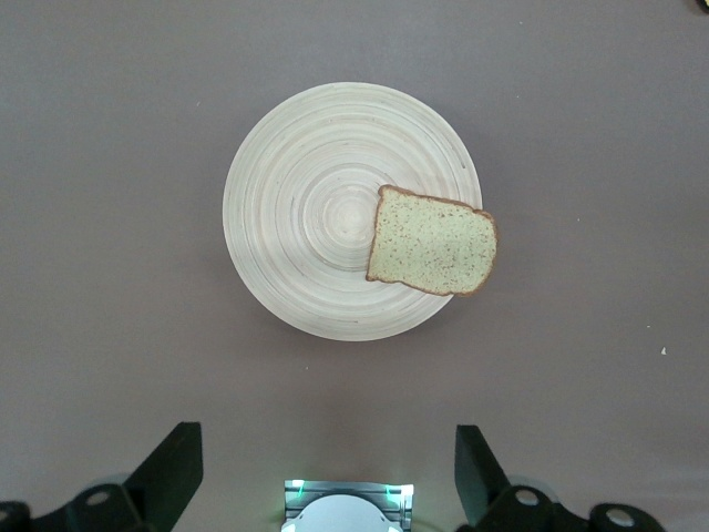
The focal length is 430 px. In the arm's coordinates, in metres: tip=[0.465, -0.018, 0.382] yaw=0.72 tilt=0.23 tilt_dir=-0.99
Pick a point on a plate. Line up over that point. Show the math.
Plate: at (300, 212)
Spot straight below the gripper: (358, 226)
Gap right in the image ≈ -0.069 m
Gap up in the image ≈ 0.020 m
Image right, in the arm's axes = (cos(yaw), sin(yaw)) = (cos(0.72), sin(0.72)) = (0.752, 0.659)
Image up, in the arm's axes = (-sin(yaw), cos(yaw)) = (-0.659, 0.752)
Move = gap right × image right + gap up × image up = -0.069 × (0.752, 0.659) + 0.020 × (-0.659, 0.752) = (-0.065, -0.030) m
Target = tip + move = (0.465, -0.018) + (-0.065, -0.030) = (0.400, -0.048) m
Distance to move = √((-0.065)² + (-0.030)²) = 0.072 m
Already lined up (within 0.02 m)? 0.072 ≥ 0.02, so no
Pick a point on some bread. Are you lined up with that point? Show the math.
Bread: at (433, 241)
Spot straight below the gripper: (358, 226)
Gap right in the image ≈ 0.086 m
Gap up in the image ≈ -0.010 m
Image right, in the arm's axes = (cos(yaw), sin(yaw)) = (cos(0.72), sin(0.72)) = (0.752, 0.659)
Image up, in the arm's axes = (-sin(yaw), cos(yaw)) = (-0.659, 0.752)
Move = gap right × image right + gap up × image up = 0.086 × (0.752, 0.659) + (-0.010) × (-0.659, 0.752) = (0.071, 0.049) m
Target = tip + move = (0.465, -0.018) + (0.071, 0.049) = (0.536, 0.031) m
Distance to move = √(0.071² + 0.049²) = 0.086 m
Lined up (within 0.02 m)? 0.086 ≥ 0.02, so no
